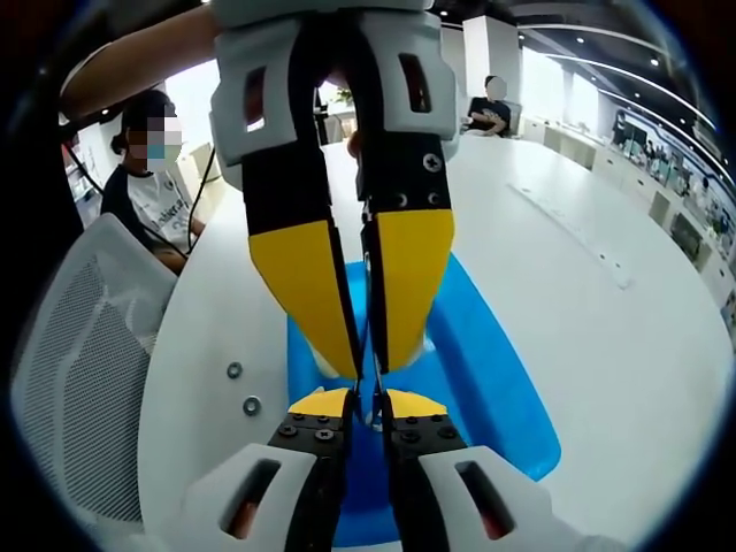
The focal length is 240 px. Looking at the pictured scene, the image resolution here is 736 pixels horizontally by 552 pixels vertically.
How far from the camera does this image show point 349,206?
34.9 cm

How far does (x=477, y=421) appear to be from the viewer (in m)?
0.13

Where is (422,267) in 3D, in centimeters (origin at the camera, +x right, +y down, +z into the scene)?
(1.3, -0.4, 6.2)

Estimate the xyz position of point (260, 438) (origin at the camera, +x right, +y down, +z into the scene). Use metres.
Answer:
(-0.077, 0.110, 0.131)

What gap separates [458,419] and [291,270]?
14.2 centimetres

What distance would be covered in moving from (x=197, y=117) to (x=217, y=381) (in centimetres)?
459.4

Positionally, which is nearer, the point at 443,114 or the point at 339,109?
the point at 443,114

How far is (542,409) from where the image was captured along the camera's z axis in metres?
0.09

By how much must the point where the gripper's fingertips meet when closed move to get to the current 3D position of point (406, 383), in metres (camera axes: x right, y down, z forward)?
(0.021, 0.009, 0.031)

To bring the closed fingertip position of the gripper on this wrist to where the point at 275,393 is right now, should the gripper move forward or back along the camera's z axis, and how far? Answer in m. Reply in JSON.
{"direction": "forward", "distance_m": 0.032}

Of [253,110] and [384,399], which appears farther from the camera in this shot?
[384,399]

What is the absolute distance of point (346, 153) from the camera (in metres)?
0.58

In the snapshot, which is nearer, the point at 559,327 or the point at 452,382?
the point at 452,382

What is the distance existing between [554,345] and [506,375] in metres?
0.10

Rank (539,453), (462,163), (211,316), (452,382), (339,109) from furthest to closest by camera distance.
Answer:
(339,109), (462,163), (211,316), (452,382), (539,453)

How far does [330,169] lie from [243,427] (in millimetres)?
497

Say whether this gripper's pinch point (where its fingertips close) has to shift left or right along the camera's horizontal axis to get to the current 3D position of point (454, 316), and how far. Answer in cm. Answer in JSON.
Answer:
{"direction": "right", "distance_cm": 5.8}

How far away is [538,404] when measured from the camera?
8.9 centimetres

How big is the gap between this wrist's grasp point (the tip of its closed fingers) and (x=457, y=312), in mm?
82

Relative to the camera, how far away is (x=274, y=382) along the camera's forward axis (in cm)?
16.4

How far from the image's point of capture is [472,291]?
0.15 meters

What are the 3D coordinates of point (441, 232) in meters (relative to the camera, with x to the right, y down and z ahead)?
(0.018, -0.012, 0.060)

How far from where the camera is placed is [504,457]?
0.10 metres

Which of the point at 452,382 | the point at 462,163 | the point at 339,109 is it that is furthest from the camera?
the point at 339,109

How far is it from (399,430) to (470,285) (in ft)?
0.35

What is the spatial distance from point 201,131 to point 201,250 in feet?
14.15

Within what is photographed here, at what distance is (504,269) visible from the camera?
0.762 feet
